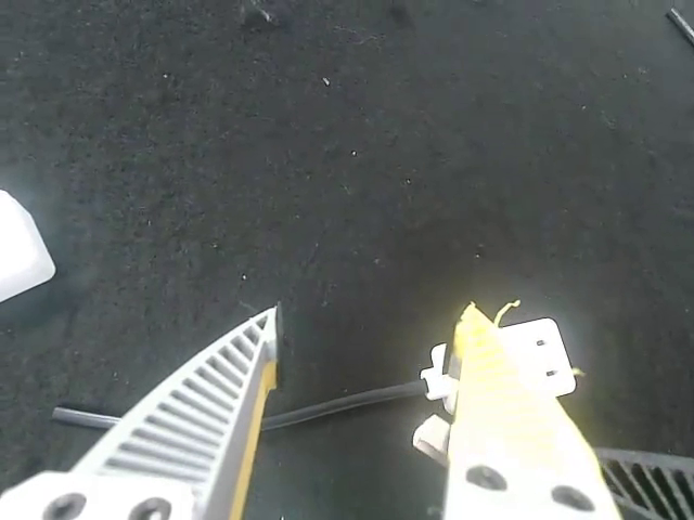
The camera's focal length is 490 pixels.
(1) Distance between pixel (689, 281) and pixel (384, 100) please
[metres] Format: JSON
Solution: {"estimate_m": 0.176}
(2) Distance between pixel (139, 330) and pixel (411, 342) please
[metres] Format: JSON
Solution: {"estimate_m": 0.106}
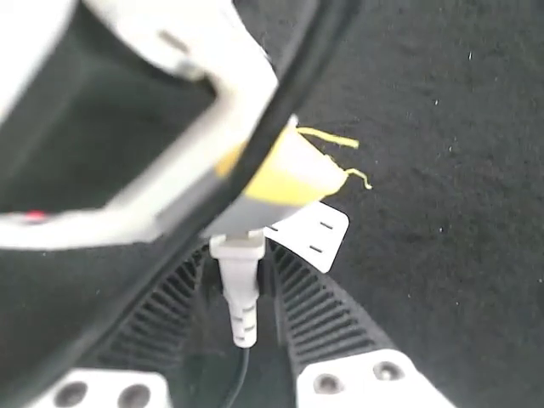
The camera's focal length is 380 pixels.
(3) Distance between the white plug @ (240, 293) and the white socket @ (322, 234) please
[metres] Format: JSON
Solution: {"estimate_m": 0.075}
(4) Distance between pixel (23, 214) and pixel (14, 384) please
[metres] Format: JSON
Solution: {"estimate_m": 0.146}
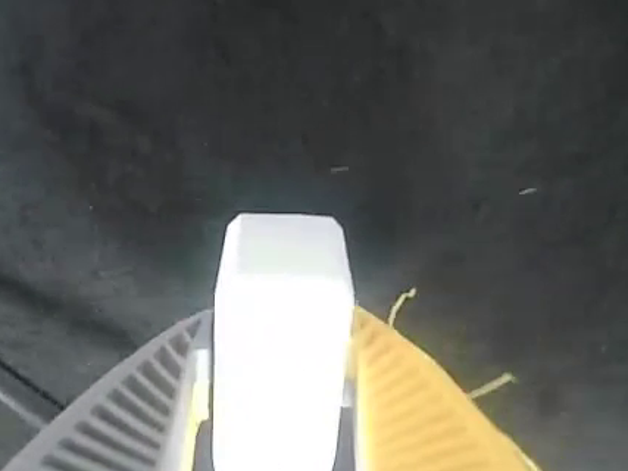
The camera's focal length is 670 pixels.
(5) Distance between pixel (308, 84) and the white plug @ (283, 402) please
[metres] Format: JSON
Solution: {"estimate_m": 0.055}
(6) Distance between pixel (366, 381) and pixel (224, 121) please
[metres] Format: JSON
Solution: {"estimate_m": 0.050}
